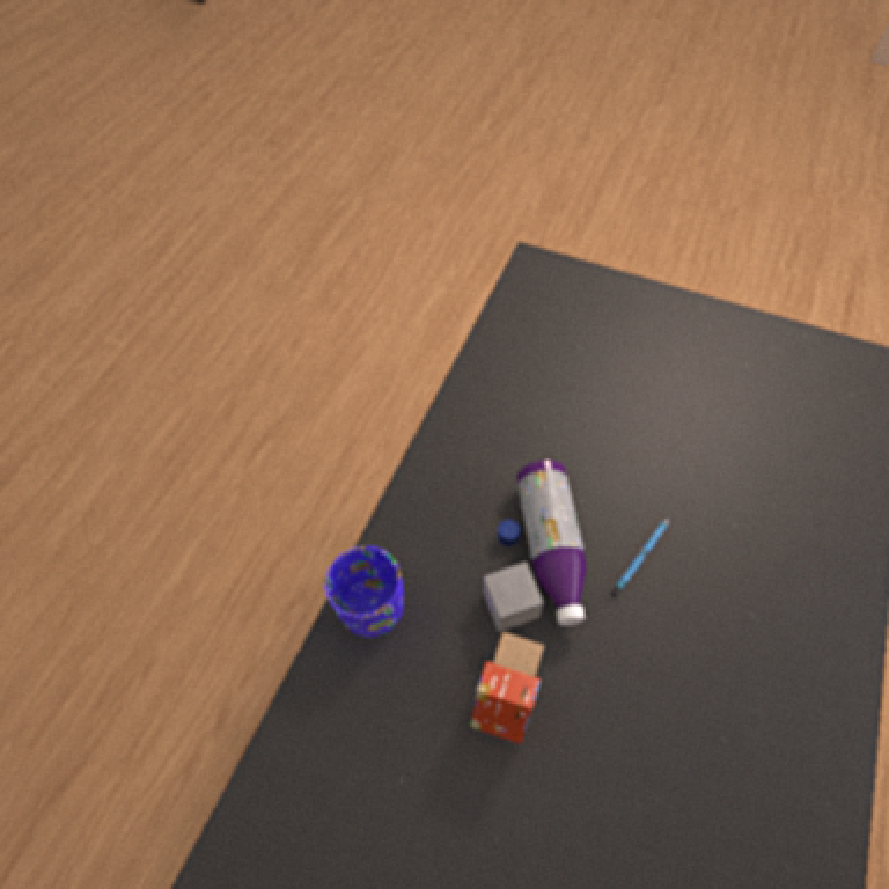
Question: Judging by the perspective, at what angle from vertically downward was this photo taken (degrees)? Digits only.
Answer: 32

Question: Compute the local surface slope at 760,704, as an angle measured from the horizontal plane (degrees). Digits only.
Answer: 0

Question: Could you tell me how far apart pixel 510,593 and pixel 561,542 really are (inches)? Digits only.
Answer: 3

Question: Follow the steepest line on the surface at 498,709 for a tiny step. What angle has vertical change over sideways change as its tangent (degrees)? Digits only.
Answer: 75

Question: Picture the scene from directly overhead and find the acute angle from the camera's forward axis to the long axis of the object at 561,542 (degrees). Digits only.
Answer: 3

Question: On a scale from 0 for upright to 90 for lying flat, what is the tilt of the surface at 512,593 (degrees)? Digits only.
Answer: 90

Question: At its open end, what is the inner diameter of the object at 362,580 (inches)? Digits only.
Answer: 3

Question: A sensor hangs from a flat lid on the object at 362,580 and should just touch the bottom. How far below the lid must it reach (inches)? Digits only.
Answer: 3

